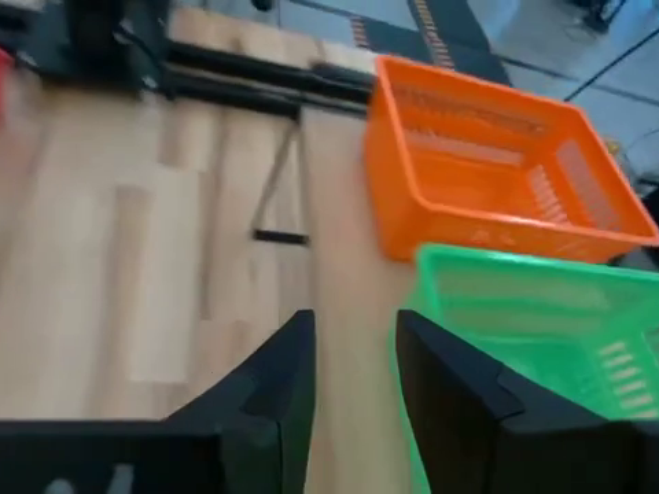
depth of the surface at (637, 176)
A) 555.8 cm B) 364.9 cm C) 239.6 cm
C

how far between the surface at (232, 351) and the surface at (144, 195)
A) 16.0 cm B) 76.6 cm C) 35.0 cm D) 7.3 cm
A

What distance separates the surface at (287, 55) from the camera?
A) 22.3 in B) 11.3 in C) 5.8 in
A

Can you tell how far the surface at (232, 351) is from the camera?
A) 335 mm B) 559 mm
A

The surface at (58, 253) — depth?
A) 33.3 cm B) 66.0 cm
A

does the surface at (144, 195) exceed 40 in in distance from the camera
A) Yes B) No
B

